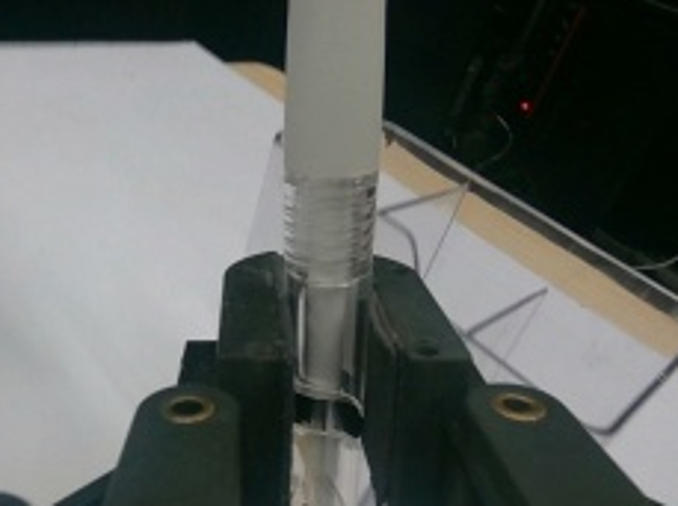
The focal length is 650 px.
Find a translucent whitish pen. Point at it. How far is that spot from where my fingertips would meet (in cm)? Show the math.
Where the fingertips would meet: pixel (310, 308), depth ≈ 11.2 cm
Translucent whitish pen: pixel (336, 16), depth ≈ 8.6 cm
Forward = object depth − fingertip depth = 8.6 − 11.2 = -2.6 cm
Right of the fingertips ≈ 0.1 cm
Down from the fingertips ≈ -4.1 cm
Total distance = √(forward² + right² + down²) = √((-2.6)² + 0.1² + (-4.1)²) = 4.9 cm
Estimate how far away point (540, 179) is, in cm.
181.2
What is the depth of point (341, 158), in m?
0.089
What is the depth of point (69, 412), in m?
0.227
